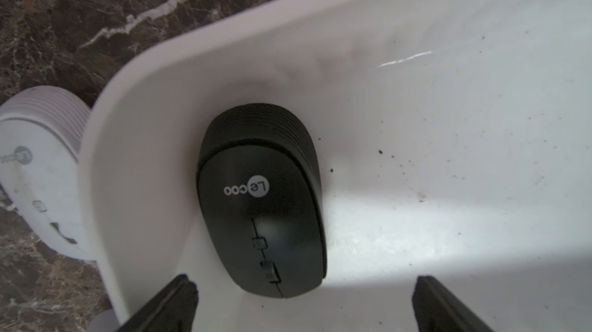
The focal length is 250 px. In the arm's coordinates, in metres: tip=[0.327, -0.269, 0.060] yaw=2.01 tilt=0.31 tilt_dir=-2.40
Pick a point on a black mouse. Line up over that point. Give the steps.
Black mouse: pixel (258, 187)
Where the gripper would land: (309, 255)
Offset right in the picture ~ -0.021 m
Offset up in the picture ~ 0.032 m
Picture right, in the arm's axes = (cos(yaw), sin(yaw)) = (cos(2.01), sin(2.01)) = (-0.425, 0.905)
Picture up, in the arm's axes = (-sin(yaw), cos(yaw)) = (-0.905, -0.425)
Move = offset right * picture right + offset up * picture up = -0.021 * (-0.425, 0.905) + 0.032 * (-0.905, -0.425) = (-0.020, -0.033) m
Goal = tip + move = (0.327, -0.269) + (-0.020, -0.033) = (0.307, -0.302) m
Distance to move = sqrt((-0.020)**2 + (-0.033)**2) = 0.039 m
Lined up to begin with (within 0.02 m)? 0.039 >= 0.02, so no
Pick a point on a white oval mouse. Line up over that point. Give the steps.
White oval mouse: pixel (33, 131)
Where the gripper would land: (309, 255)
Offset right in the picture ~ -0.135 m
Offset up in the picture ~ 0.054 m
Picture right, in the arm's axes = (cos(yaw), sin(yaw)) = (cos(2.01), sin(2.01)) = (-0.425, 0.905)
Picture up, in the arm's axes = (-sin(yaw), cos(yaw)) = (-0.905, -0.425)
Move = offset right * picture right + offset up * picture up = -0.135 * (-0.425, 0.905) + 0.054 * (-0.905, -0.425) = (0.009, -0.145) m
Goal = tip + move = (0.327, -0.269) + (0.009, -0.145) = (0.336, -0.414) m
Distance to move = sqrt(0.009**2 + (-0.145)**2) = 0.145 m
Lined up to begin with (within 0.02 m)? 0.145 >= 0.02, so no
